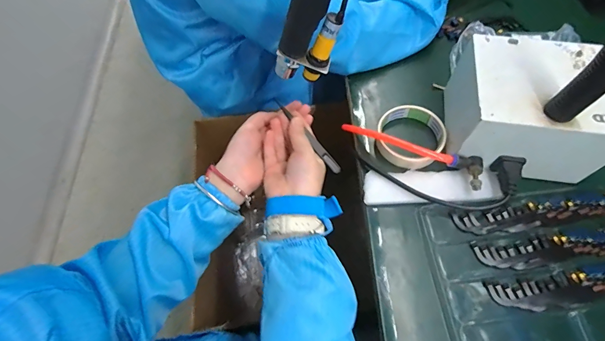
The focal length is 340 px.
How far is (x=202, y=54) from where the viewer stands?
23.79 inches

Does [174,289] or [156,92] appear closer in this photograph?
[174,289]

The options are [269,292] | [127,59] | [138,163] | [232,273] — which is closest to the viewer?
[269,292]

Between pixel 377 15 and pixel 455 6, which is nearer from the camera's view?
pixel 377 15

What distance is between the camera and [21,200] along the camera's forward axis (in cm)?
143.4

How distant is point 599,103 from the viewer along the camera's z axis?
1.126 feet

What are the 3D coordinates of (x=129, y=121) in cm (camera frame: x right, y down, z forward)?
(-75.9, -21.6, 148.8)

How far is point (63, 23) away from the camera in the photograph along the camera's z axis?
1631 millimetres

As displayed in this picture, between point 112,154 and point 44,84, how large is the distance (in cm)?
35.7

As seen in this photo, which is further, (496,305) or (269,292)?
(496,305)

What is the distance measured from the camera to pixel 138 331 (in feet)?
1.151

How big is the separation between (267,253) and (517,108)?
290 mm

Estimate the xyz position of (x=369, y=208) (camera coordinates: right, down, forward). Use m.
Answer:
(0.081, 0.047, 0.411)

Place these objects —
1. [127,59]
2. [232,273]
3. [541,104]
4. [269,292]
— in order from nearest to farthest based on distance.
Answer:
[269,292] → [541,104] → [232,273] → [127,59]

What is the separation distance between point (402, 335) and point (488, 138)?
0.233 m

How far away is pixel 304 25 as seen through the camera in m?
0.299

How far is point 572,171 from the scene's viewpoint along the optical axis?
0.395 metres

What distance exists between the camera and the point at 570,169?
0.392m

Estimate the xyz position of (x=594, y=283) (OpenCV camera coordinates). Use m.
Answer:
(0.311, 0.120, 0.361)

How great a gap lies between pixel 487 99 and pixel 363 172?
0.523ft

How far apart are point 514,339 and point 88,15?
2.005 m

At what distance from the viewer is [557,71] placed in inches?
14.44

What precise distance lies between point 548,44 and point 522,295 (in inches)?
11.05
